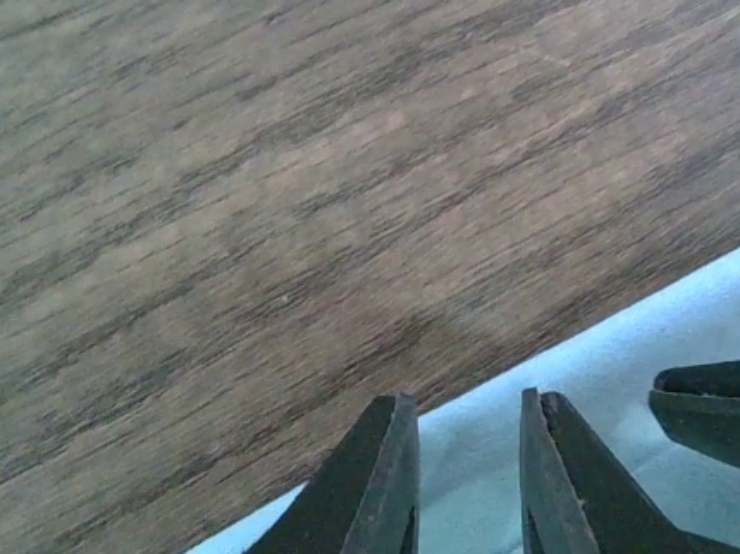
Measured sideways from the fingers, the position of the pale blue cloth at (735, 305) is 0.045 m right.
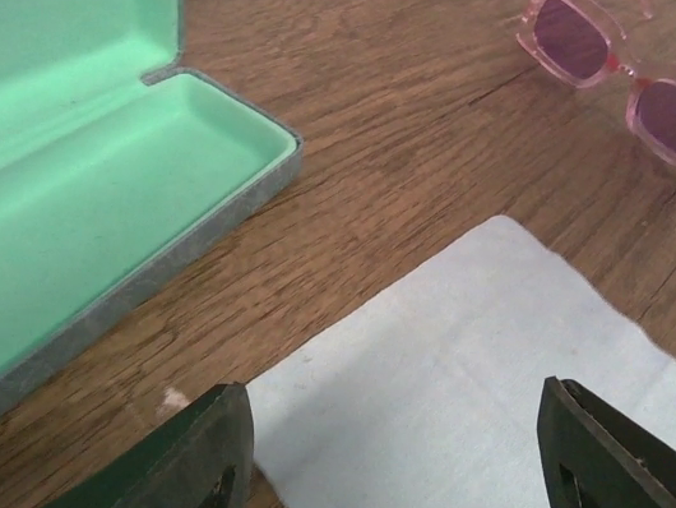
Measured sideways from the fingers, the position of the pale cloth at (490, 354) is 0.033 m right.
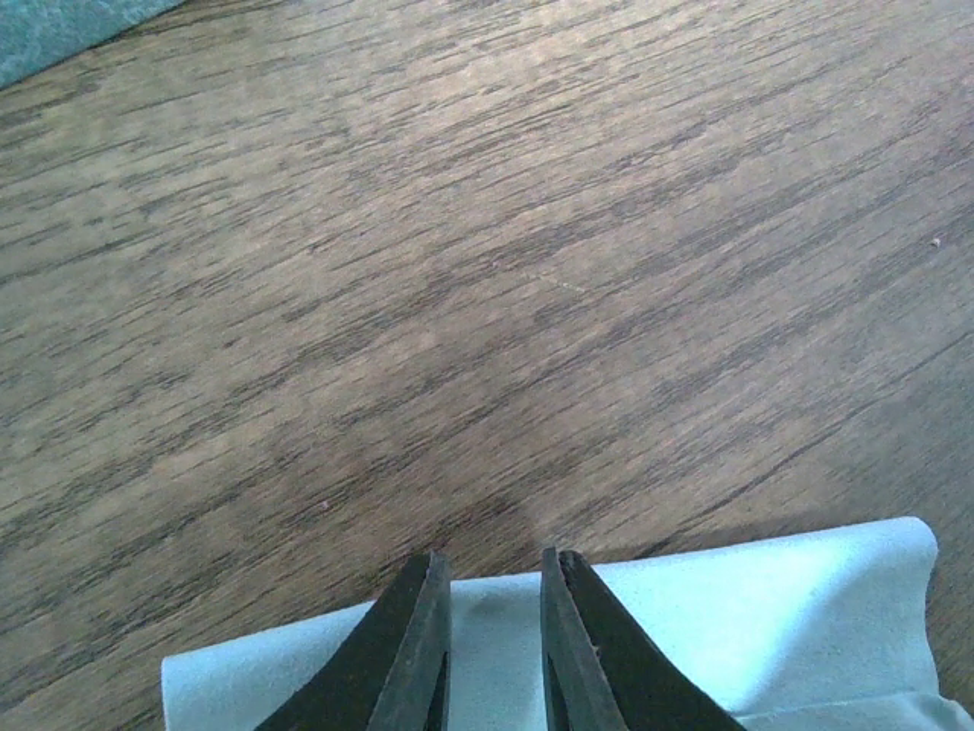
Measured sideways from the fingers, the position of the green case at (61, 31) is 0.070 m left.
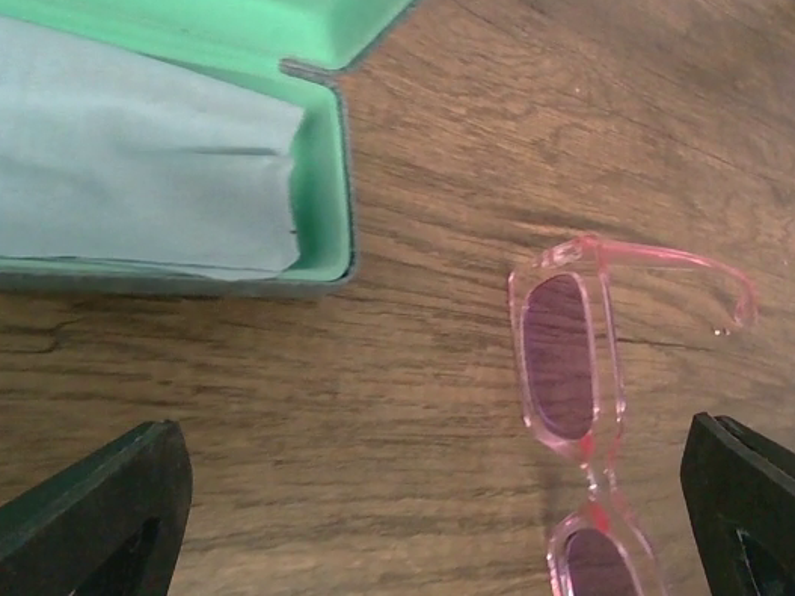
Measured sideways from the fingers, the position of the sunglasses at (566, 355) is 0.049 m right.
